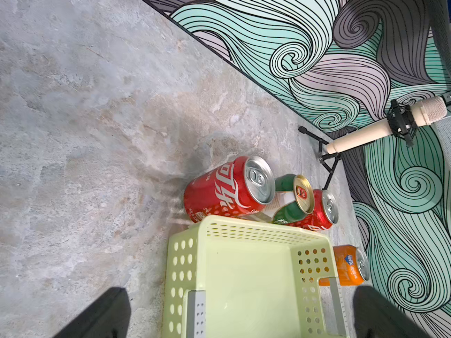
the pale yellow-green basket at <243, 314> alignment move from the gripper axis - right 0.4 cm, down 24.0 cm
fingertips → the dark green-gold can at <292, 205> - 23.6 cm
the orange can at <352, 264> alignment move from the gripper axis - right 19.3 cm, down 23.6 cm
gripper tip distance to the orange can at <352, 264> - 37.8 cm
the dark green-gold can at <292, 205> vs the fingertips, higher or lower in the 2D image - higher
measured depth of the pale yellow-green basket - 33.4 cm
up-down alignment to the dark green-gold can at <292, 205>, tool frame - down 10.3 cm
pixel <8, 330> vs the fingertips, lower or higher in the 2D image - lower
